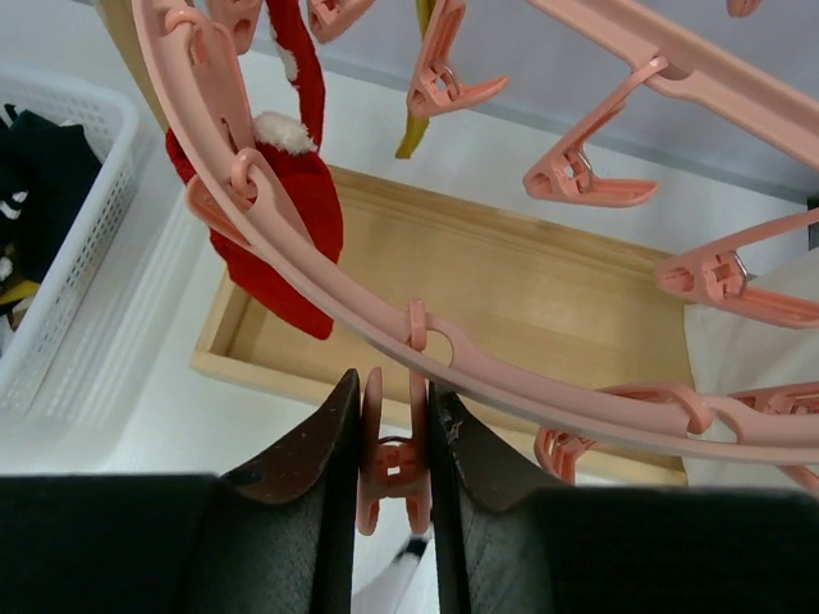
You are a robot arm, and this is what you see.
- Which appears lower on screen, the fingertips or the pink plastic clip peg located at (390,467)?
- The pink plastic clip peg located at (390,467).
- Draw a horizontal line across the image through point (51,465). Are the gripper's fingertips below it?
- No.
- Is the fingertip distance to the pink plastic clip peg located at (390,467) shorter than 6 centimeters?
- Yes.
